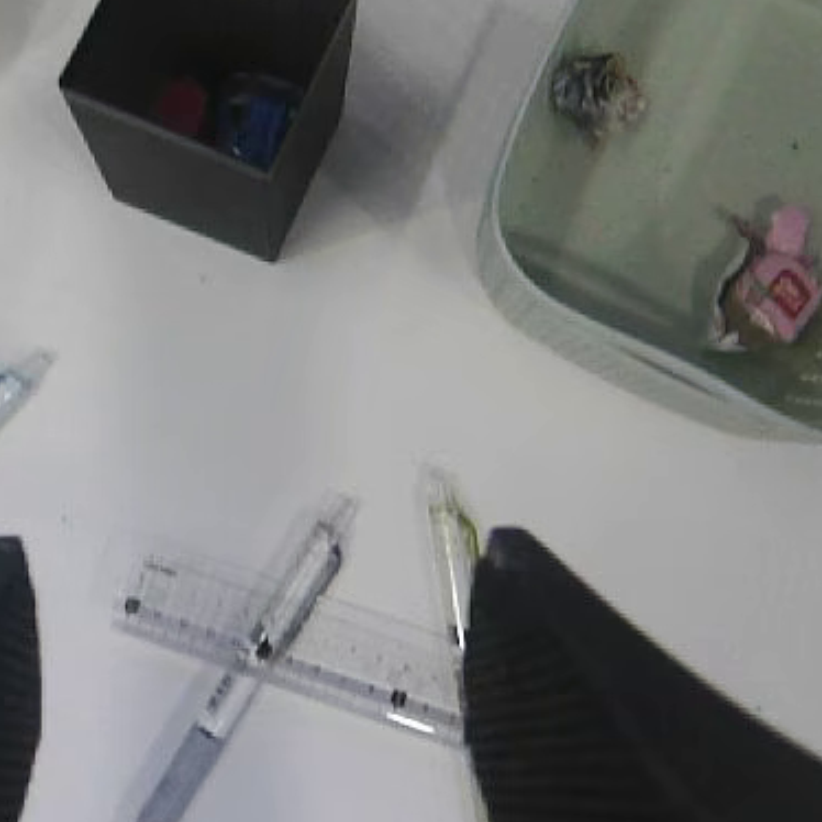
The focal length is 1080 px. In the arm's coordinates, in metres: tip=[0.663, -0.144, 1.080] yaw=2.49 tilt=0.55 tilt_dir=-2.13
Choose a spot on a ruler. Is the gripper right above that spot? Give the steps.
Ruler: pixel (385, 669)
Where the gripper would land: (274, 494)
Error right in the picture ≈ 0.040 m
Error up in the picture ≈ -0.062 m
Picture right, in the arm's axes = (cos(yaw), sin(yaw)) = (cos(2.49), sin(2.49)) = (-0.795, 0.606)
Picture up, in the arm's axes = (-sin(yaw), cos(yaw)) = (-0.606, -0.795)
Move = error right × picture right + error up × picture up = 0.040 × (-0.795, 0.606) + (-0.062) × (-0.606, -0.795) = (0.006, 0.074) m
New position = tip + move = (0.663, -0.144) + (0.006, 0.074) = (0.669, -0.070) m
Distance to move = √(0.006² + 0.074²) = 0.074 m
Lined up (within 0.02 m)? 0.074 ≥ 0.02, so no
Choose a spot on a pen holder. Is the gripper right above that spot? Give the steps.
Pen holder: pixel (203, 75)
Where the gripper would land: (274, 494)
Error right in the picture ≈ -0.025 m
Error up in the picture ≈ 0.163 m
Picture right, in the arm's axes = (cos(yaw), sin(yaw)) = (cos(2.49), sin(2.49)) = (-0.795, 0.606)
Picture up, in the arm's axes = (-sin(yaw), cos(yaw)) = (-0.606, -0.795)
Move = error right × picture right + error up × picture up = -0.025 × (-0.795, 0.606) + 0.163 × (-0.606, -0.795) = (-0.079, -0.145) m
New position = tip + move = (0.663, -0.144) + (-0.079, -0.145) = (0.584, -0.289) m
Distance to move = √((-0.079)² + (-0.145)²) = 0.165 m
Lined up (within 0.02 m)? 0.165 ≥ 0.02, so no
